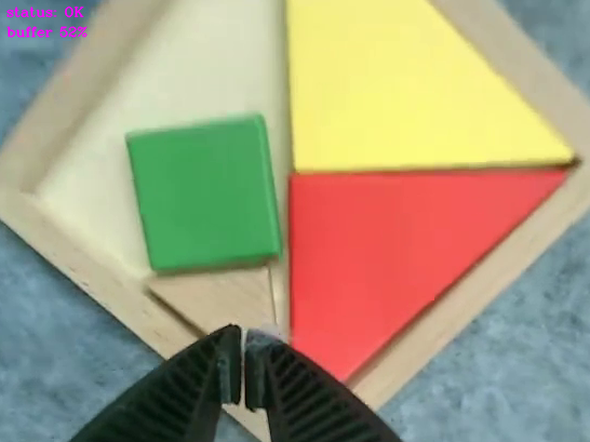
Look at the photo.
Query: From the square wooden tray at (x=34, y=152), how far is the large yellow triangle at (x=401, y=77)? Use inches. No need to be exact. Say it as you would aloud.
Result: four inches
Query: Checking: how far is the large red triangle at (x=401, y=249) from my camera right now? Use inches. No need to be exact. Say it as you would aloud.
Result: five inches
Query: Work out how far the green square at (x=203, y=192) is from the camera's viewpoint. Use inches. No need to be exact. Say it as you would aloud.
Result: five inches
